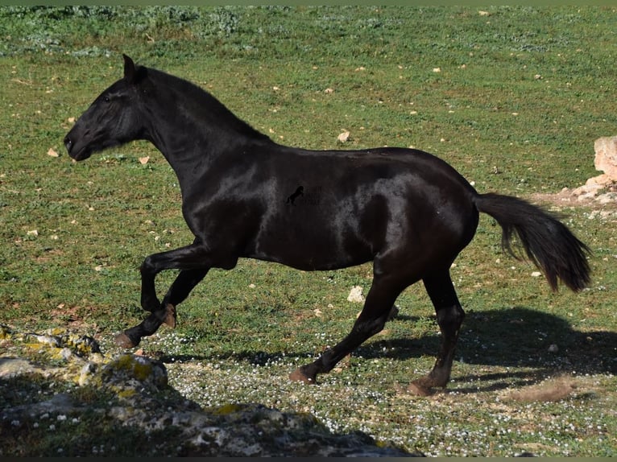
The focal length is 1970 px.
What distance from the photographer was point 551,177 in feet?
102

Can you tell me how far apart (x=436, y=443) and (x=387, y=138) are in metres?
21.2

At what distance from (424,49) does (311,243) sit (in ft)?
91.5

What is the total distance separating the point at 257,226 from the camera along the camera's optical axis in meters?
16.0

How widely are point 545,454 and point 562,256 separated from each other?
11.6 feet

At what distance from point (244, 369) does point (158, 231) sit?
856 centimetres

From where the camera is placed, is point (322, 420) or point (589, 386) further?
point (589, 386)

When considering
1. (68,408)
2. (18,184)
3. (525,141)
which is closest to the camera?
(68,408)

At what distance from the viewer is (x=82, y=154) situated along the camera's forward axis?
1711 centimetres

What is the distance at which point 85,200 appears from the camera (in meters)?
26.7

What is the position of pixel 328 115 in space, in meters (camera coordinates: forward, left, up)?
(35.50, -0.36, 2.08)

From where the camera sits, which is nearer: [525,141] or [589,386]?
[589,386]

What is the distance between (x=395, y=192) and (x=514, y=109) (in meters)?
22.9

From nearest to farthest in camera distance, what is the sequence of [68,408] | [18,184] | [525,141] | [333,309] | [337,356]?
[68,408] → [337,356] → [333,309] → [18,184] → [525,141]

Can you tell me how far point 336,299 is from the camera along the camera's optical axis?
2081 cm

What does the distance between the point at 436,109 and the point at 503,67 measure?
19.7 feet

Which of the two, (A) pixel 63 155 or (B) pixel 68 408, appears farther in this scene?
(A) pixel 63 155

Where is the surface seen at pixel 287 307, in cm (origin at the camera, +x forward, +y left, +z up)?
(2019, 22, -79)

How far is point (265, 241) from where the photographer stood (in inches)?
630

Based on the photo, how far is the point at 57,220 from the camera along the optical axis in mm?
24797

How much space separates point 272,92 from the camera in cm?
3744

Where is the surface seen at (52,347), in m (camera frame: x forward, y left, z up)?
(14.13, 1.83, -0.83)

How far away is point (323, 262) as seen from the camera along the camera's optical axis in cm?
1582
